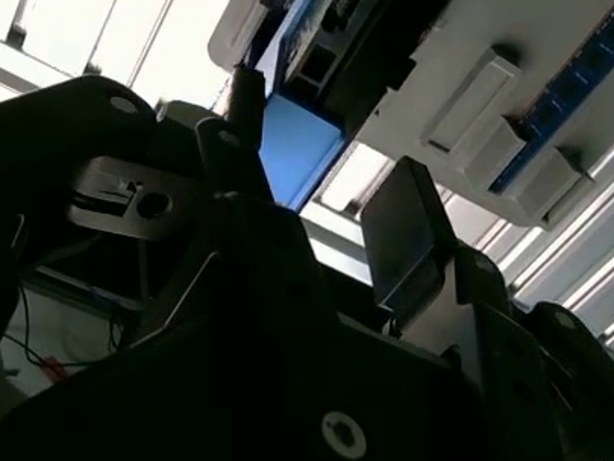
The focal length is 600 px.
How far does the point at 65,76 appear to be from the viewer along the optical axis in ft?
0.963

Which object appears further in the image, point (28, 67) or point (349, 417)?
point (28, 67)

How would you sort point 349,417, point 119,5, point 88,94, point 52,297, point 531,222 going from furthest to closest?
point 52,297, point 531,222, point 119,5, point 88,94, point 349,417

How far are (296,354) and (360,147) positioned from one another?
257mm

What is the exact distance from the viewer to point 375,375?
0.081m

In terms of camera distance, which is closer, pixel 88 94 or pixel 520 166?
pixel 88 94

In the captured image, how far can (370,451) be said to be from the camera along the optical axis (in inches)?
2.57

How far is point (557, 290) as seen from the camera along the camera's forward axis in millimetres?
380

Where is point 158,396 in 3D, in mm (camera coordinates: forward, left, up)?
(67, 16, -18)

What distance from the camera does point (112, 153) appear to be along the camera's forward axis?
3.91 inches

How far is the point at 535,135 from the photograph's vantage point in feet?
0.950

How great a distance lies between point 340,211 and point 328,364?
0.904 feet

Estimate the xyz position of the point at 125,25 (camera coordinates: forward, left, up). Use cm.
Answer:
(28.0, 8.8, 9.9)

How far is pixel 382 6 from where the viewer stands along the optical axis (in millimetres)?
130

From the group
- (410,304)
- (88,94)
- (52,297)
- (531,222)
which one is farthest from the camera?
(52,297)

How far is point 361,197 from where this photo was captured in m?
0.340

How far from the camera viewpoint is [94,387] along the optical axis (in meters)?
0.064

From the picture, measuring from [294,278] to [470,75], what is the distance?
0.234 metres

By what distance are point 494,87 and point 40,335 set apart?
4.250ft

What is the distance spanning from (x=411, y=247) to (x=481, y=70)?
0.182 m

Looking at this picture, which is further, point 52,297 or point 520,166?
point 52,297

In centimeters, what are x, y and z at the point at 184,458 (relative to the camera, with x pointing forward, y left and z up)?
(6.2, 1.3, -2.3)

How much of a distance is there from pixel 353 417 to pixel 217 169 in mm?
54
